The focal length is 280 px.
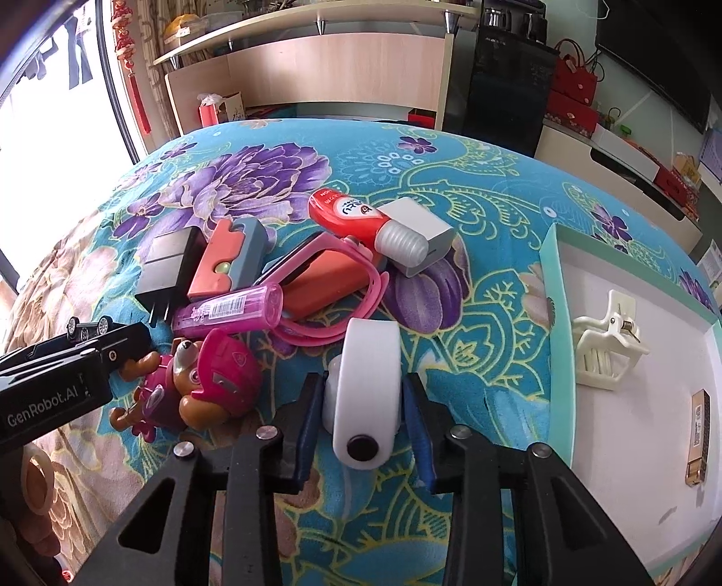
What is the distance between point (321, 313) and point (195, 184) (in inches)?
8.91

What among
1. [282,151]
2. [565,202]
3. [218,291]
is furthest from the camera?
[282,151]

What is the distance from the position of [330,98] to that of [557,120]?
1.14 metres

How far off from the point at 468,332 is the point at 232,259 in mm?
140

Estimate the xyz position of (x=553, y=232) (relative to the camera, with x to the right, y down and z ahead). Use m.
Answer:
(0.130, -0.052, 0.147)

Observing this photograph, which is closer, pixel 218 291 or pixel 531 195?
pixel 218 291

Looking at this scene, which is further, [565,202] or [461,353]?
[565,202]

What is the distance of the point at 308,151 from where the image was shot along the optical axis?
26.2 cm

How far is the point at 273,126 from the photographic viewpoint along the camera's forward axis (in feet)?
1.07

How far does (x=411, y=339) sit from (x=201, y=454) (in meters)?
0.11

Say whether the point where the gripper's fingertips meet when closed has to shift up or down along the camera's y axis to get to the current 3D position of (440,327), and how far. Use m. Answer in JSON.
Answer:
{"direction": "up", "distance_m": 0.027}

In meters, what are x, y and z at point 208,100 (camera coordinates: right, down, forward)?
(-0.714, -0.990, 0.872)

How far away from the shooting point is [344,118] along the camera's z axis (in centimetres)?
133.1

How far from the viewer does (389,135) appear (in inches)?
10.88

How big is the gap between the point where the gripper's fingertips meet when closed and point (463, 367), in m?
0.05

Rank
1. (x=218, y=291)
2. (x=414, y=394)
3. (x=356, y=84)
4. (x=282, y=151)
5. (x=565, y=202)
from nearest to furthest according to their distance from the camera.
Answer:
1. (x=414, y=394)
2. (x=218, y=291)
3. (x=565, y=202)
4. (x=282, y=151)
5. (x=356, y=84)

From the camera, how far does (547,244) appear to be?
15.7 centimetres

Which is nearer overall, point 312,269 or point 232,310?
point 232,310

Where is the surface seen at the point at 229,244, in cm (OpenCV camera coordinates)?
(-8.0, -4.0, 15.4)

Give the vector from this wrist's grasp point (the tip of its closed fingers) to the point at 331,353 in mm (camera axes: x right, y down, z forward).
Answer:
(-15, -15, 6)

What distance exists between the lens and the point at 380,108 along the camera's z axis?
1199mm

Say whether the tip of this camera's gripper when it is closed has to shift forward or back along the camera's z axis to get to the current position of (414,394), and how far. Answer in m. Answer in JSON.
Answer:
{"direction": "back", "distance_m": 0.035}

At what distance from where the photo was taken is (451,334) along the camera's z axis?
141 mm

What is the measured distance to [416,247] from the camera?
0.424 ft

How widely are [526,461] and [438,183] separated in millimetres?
224

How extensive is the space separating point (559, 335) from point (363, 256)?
4.36 inches

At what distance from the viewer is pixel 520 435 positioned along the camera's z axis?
10.7cm
